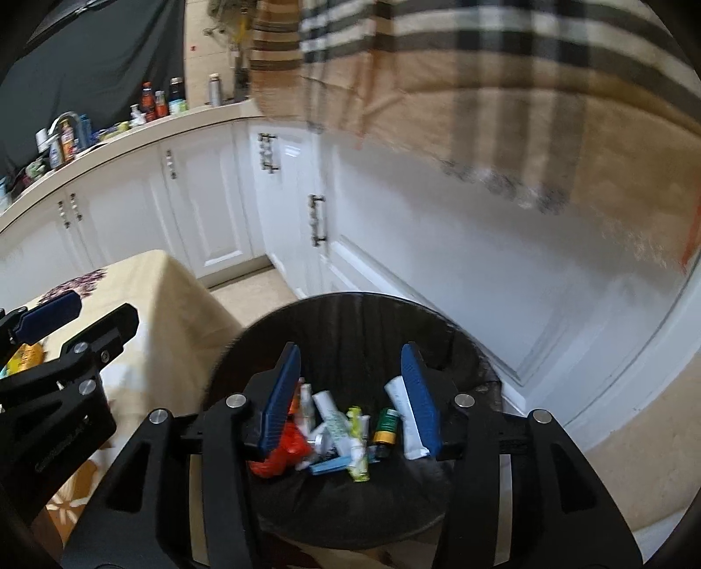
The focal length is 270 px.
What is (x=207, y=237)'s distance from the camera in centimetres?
103.5

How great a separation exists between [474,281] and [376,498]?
0.263 meters

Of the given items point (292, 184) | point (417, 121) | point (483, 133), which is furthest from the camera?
point (292, 184)

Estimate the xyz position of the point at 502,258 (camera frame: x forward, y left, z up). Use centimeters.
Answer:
(24.4, -15.3, 2.4)

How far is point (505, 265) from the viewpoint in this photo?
24.4 centimetres

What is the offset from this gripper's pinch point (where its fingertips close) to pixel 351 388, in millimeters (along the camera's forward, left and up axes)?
(201, 2, -101)

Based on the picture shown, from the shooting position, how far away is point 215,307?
1.155 feet

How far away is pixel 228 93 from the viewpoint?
1.087 meters

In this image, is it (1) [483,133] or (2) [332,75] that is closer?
(1) [483,133]

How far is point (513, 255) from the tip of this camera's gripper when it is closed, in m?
0.199

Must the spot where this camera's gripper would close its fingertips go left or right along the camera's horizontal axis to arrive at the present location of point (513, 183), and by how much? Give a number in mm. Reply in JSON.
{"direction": "right", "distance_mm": 117}

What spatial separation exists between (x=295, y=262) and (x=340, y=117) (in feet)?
2.029

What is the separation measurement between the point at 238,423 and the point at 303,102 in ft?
1.428

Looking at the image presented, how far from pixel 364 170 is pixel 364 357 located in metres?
0.272

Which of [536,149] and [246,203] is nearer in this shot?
[536,149]

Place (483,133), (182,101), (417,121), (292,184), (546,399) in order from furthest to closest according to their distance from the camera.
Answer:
(182,101)
(292,184)
(546,399)
(417,121)
(483,133)

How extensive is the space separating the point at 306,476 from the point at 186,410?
0.503ft

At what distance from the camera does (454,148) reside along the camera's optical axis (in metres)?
0.189

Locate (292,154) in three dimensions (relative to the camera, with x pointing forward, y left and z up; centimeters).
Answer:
(59.7, 14.5, 31.1)

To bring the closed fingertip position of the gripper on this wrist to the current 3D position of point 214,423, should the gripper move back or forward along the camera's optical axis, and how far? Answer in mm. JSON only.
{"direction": "back", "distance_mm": 66}

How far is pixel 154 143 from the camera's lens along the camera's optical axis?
68.9cm

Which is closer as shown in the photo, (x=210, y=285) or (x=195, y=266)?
(x=195, y=266)

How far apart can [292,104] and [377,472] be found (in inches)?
21.95

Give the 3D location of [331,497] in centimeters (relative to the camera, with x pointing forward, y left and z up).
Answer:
(21.4, 2.2, -22.4)

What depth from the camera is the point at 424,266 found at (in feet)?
1.163

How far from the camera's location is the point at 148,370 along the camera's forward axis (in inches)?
5.87

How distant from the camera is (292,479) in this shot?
0.232 metres
